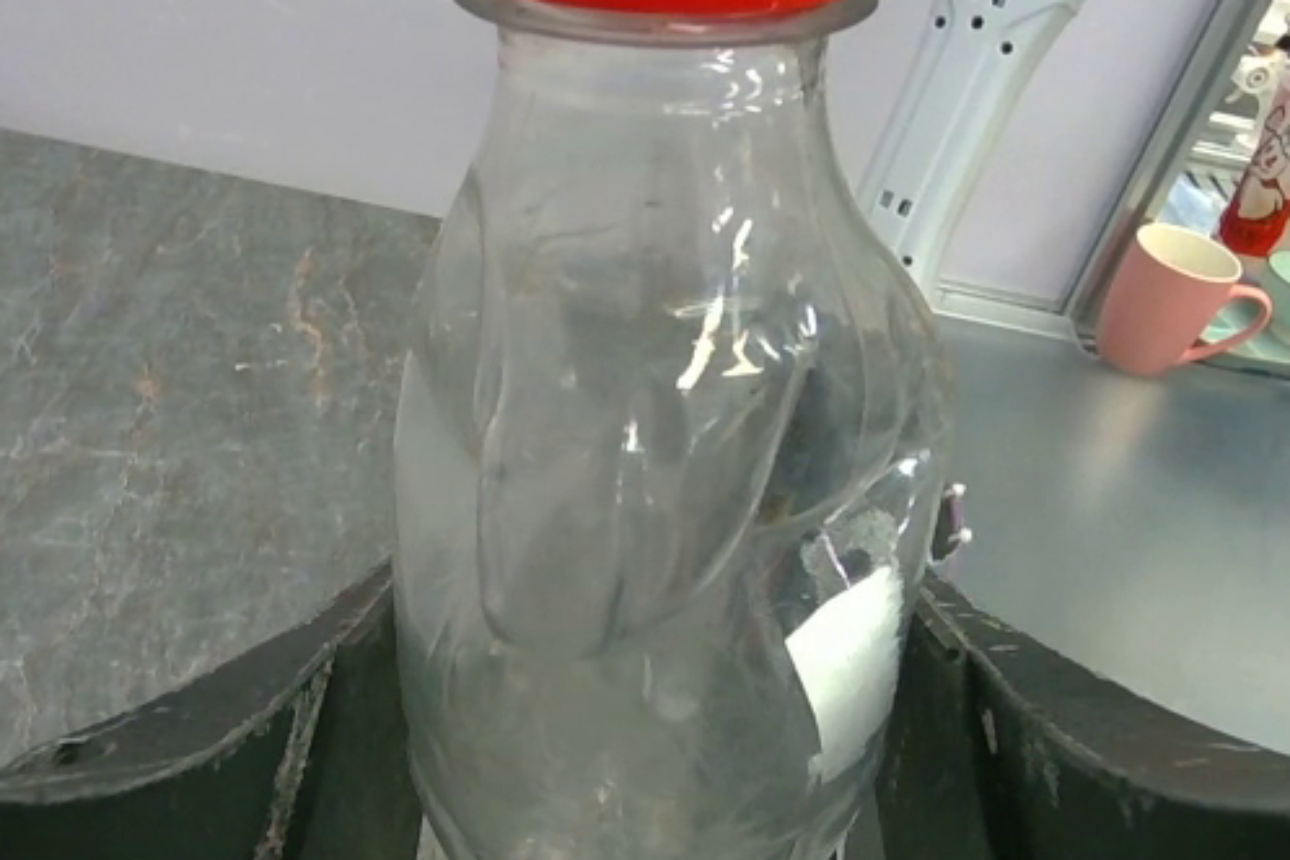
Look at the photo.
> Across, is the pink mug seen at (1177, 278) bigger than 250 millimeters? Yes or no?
no
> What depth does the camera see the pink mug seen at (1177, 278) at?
769 millimeters
